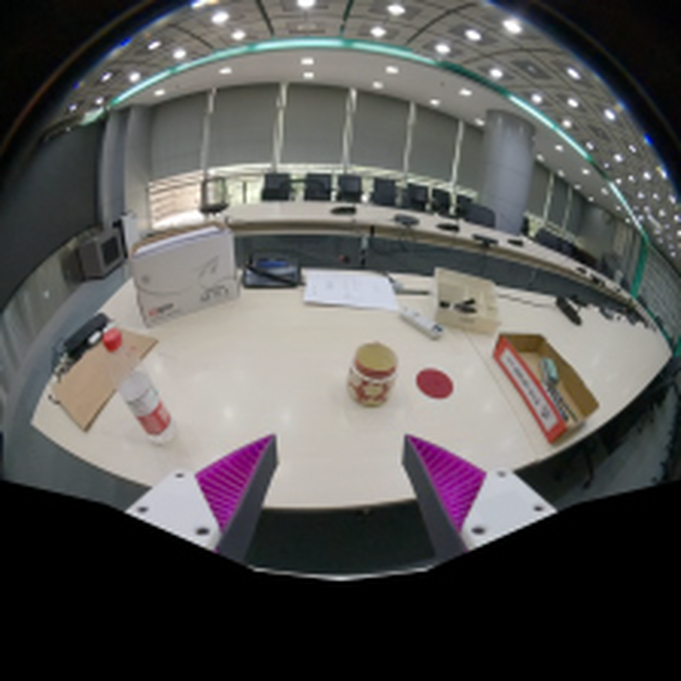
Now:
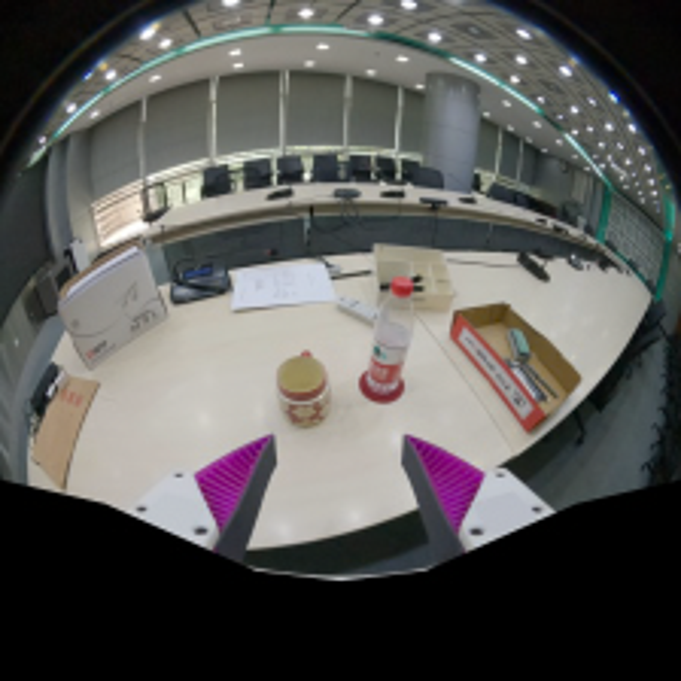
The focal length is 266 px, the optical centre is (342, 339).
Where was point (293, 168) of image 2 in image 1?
[353, 188]
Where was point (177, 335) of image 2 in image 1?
[249, 314]
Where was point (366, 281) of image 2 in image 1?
[424, 299]
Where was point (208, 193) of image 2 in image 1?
[268, 197]
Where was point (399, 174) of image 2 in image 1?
[453, 209]
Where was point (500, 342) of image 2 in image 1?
[534, 366]
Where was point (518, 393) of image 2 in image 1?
[546, 408]
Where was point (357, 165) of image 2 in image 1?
[415, 194]
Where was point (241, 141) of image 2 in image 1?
[305, 152]
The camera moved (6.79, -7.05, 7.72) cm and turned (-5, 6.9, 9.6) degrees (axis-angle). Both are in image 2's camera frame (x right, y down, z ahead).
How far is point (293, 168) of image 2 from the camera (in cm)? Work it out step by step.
In image 1: (353, 188)
Lens distortion: too large to triangulate
Depth ≈ 417.6 cm
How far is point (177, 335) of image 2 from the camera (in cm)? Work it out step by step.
In image 1: (249, 314)
Lens distortion: too large to triangulate
Depth ≈ 59.8 cm
